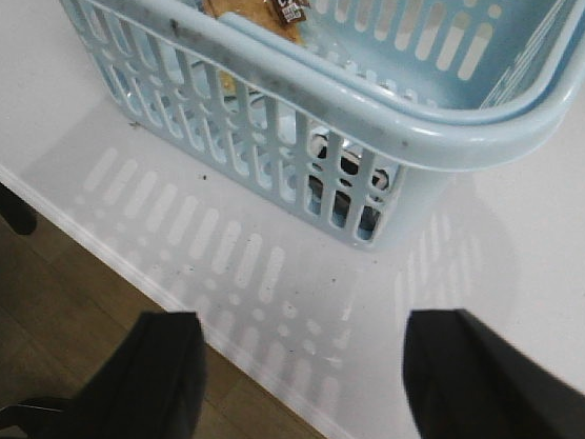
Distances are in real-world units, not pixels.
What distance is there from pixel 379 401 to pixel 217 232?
15.9 centimetres

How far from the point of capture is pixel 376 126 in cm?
19.8

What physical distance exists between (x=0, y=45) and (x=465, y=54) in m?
0.387

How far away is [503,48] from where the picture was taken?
37.0 centimetres

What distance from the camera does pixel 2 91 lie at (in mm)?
424

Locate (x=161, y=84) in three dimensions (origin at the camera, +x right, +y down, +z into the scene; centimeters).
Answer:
(-8.1, -8.3, 32.1)

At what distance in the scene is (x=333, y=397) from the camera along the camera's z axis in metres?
0.329

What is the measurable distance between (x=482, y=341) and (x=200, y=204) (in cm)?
31.2

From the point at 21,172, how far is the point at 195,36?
244mm

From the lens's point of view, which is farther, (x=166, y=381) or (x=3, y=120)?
(x=3, y=120)

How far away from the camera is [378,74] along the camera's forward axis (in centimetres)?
44.3

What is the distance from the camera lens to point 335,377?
1.100 feet

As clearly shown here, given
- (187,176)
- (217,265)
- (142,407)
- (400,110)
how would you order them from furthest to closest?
(187,176) > (217,265) > (400,110) > (142,407)

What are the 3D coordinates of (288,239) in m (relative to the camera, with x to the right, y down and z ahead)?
(-0.003, 0.015, 0.376)

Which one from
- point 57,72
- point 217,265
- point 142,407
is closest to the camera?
point 142,407

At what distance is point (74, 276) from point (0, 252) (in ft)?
0.608

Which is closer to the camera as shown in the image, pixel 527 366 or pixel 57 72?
pixel 527 366

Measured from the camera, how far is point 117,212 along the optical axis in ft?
1.247

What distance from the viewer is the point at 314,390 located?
331mm

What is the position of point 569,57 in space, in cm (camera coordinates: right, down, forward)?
(11.6, -6.8, 21.7)

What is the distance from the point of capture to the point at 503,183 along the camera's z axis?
408 millimetres

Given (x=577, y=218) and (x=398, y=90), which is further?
(x=398, y=90)

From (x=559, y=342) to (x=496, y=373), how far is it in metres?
0.310
